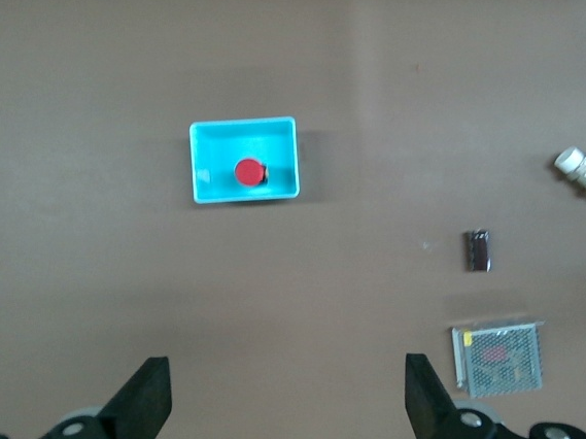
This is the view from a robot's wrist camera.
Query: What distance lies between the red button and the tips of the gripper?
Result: 39.5 cm
